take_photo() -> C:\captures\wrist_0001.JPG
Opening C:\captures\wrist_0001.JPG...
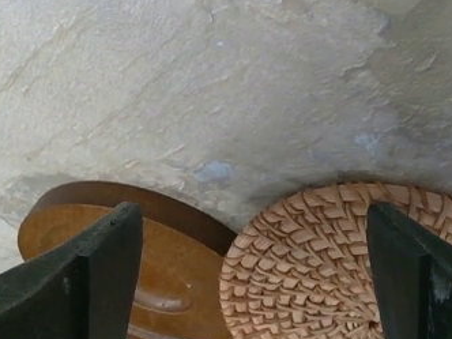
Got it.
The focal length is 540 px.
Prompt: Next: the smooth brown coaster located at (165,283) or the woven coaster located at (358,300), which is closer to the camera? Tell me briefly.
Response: That's the woven coaster.

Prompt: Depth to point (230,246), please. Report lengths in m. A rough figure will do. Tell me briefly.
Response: Depth: 0.19 metres.

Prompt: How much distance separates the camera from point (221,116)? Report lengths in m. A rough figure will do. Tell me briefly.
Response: That's 0.15 metres.

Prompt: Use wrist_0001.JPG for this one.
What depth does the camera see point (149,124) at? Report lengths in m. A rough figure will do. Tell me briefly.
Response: That's 0.16 metres.

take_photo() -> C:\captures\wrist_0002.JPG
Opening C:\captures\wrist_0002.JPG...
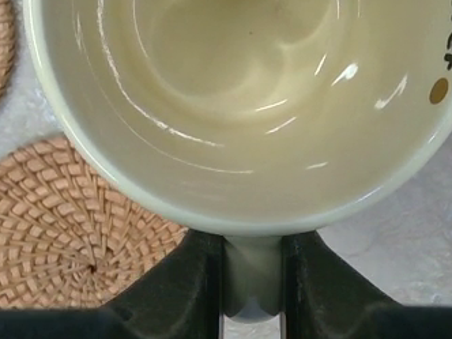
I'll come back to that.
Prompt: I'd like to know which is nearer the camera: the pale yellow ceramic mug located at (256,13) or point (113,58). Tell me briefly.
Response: Point (113,58) is closest.

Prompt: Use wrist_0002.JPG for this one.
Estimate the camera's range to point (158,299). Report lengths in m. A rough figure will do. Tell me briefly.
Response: 0.08 metres.

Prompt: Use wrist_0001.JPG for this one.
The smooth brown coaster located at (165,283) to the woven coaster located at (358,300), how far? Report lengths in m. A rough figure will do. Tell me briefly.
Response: About 0.08 metres apart.

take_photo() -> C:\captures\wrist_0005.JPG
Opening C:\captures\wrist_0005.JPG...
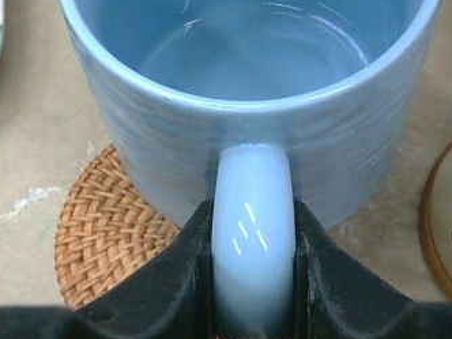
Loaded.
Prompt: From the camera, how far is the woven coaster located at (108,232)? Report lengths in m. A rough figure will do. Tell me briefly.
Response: The camera is 0.21 metres from the woven coaster located at (108,232).

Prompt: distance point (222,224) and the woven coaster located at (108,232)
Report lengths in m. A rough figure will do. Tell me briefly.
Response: Close to 0.11 metres.

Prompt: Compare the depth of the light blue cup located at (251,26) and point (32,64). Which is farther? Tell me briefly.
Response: Point (32,64) is the more distant one.

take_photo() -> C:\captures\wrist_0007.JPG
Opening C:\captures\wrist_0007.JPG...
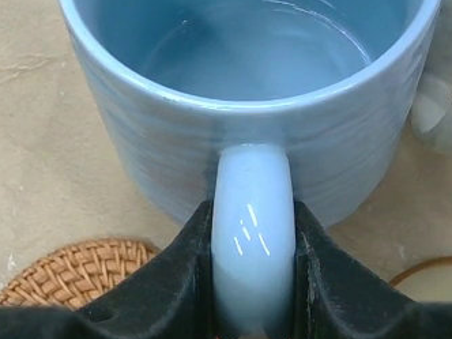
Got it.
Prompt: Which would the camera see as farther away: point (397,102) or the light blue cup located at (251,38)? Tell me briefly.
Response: It would be the light blue cup located at (251,38).

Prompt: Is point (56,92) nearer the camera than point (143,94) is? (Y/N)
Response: N

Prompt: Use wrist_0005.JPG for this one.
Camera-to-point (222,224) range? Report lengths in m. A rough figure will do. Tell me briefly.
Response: I'd estimate 0.11 metres.

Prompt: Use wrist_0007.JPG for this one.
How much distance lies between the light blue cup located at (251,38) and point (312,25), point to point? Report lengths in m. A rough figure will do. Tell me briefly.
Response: Close to 0.02 metres.

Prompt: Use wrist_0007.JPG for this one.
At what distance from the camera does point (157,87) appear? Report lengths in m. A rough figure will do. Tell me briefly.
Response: About 0.11 metres.

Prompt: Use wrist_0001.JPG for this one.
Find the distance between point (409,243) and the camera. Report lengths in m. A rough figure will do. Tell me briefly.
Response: The depth is 0.11 metres.

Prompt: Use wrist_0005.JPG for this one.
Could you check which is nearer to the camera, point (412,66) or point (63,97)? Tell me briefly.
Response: Point (412,66) is closest.

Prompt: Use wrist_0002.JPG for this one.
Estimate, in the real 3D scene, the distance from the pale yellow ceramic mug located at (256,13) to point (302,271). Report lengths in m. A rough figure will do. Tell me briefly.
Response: Best guess: 0.11 metres.

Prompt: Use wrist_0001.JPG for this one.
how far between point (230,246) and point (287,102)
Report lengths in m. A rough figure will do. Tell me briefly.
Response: It comes to 0.07 metres.

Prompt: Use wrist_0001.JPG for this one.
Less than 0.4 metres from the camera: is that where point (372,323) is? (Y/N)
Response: Y

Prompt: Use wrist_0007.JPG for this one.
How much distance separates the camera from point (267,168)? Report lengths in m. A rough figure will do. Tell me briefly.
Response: I'd estimate 0.11 metres.

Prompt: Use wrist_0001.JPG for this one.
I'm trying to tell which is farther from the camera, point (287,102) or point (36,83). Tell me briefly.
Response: Point (36,83) lies farther out.

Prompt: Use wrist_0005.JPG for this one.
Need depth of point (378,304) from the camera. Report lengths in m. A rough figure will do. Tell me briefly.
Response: Depth: 0.08 metres.

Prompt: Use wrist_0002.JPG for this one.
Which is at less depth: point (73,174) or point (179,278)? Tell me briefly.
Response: Point (179,278) is nearer.

